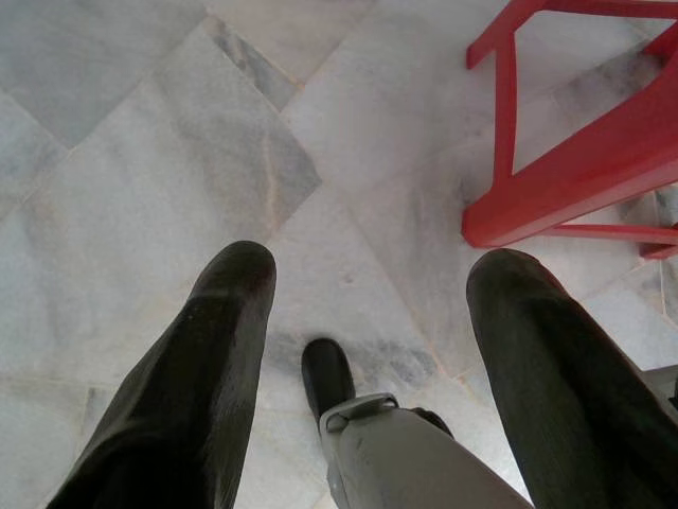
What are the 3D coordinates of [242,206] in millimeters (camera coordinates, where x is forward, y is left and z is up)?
(687, 156, 82)

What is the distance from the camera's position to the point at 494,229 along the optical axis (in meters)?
0.596

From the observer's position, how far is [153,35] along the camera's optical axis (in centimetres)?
70.6

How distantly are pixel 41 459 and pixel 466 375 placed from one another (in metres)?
0.655

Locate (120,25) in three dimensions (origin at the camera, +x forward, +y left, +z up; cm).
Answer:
(70.7, 36.2, 38.3)

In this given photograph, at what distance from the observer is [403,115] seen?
2.311 feet

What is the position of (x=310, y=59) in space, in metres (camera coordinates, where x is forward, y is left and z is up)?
(0.709, 0.049, 0.326)

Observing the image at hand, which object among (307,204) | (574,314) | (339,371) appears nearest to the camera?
(574,314)

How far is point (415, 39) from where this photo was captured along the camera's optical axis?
71.7cm

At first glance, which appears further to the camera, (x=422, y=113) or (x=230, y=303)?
(x=422, y=113)

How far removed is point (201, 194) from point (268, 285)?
633 millimetres

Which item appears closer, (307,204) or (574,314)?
(574,314)

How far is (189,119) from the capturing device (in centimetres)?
69.7

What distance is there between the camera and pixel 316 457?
65.2 centimetres

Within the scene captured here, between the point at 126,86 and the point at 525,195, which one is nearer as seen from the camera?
the point at 525,195

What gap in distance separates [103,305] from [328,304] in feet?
1.148

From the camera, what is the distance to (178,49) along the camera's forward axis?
70.5 cm

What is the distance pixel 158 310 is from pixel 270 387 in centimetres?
21.1

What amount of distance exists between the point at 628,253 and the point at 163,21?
0.851m

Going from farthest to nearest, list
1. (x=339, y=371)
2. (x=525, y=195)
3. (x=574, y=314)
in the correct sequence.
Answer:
(x=339, y=371), (x=525, y=195), (x=574, y=314)

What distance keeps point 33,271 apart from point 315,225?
1.458 feet

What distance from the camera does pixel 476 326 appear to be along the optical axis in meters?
0.104

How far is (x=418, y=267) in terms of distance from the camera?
0.682 meters
